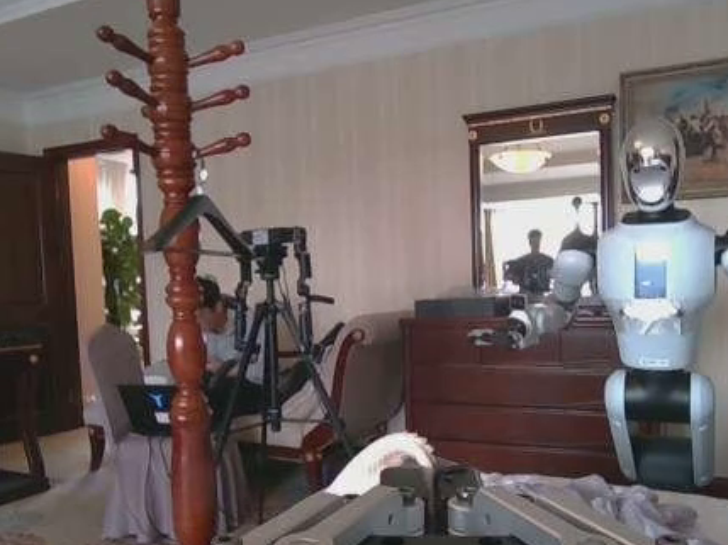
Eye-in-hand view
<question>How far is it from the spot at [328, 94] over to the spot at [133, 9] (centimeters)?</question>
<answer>around 109 cm</answer>
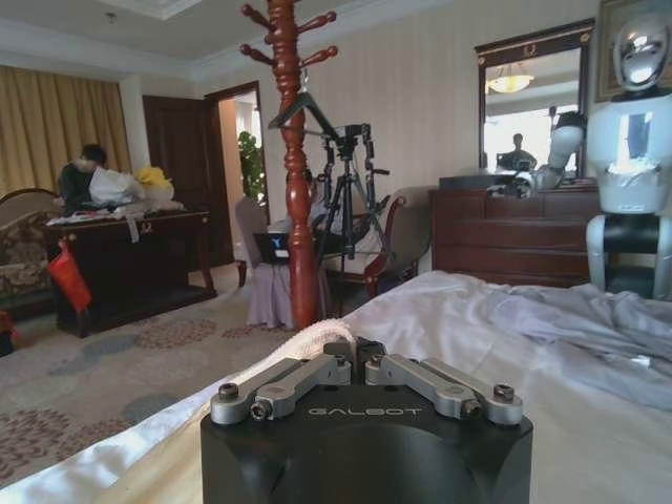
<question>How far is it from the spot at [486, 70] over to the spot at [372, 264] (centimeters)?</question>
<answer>around 164 cm</answer>
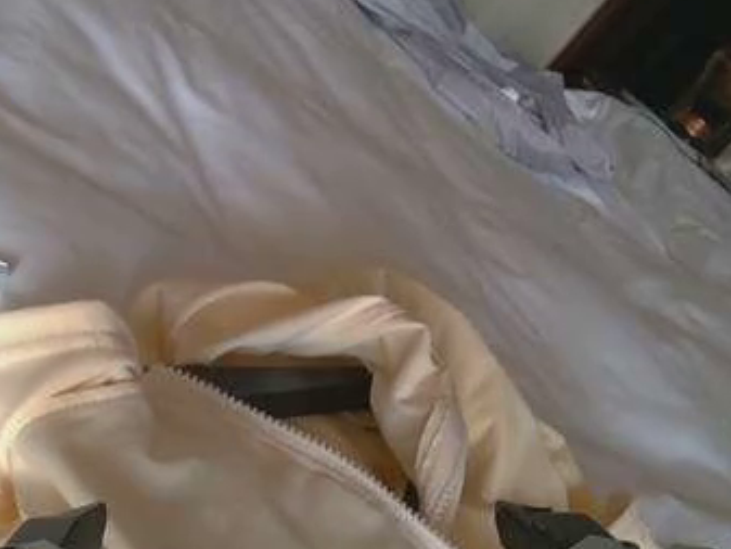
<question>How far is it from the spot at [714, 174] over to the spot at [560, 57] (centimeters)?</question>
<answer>around 157 cm</answer>
